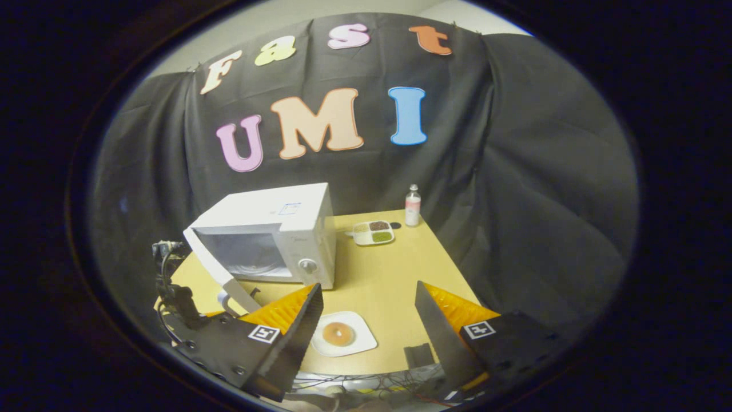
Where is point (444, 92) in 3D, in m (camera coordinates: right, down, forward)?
(0.357, -0.606, 0.604)

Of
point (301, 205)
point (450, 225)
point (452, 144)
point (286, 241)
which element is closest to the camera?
point (286, 241)

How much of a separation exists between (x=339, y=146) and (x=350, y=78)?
0.353 metres

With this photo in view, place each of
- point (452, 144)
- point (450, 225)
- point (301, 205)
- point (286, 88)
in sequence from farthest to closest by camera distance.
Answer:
1. point (450, 225)
2. point (452, 144)
3. point (286, 88)
4. point (301, 205)

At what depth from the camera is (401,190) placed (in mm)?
843

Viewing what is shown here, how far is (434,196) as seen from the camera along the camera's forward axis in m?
0.865

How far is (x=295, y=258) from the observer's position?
39.7cm

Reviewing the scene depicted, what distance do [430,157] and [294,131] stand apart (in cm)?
61.0

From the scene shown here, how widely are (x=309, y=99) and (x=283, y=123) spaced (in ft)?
0.522

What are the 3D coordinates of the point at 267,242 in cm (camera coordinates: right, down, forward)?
(-37.0, 13.6, 60.8)

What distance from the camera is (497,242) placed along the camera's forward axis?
0.718m

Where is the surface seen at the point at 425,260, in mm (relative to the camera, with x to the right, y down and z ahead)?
(195, 182, 553)

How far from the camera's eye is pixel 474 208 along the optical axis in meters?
0.858

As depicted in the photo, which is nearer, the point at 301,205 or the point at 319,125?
the point at 301,205

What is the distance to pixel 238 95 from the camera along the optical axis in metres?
0.530

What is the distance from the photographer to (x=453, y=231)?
0.956m

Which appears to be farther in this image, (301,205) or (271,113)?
(271,113)

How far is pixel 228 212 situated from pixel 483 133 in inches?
43.56

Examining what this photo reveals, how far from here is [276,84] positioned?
53.9cm

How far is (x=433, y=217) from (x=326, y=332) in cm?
80.1

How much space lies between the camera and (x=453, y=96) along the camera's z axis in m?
0.606

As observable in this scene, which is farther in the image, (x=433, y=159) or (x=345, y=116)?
(x=433, y=159)

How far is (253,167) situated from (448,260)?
0.930 m
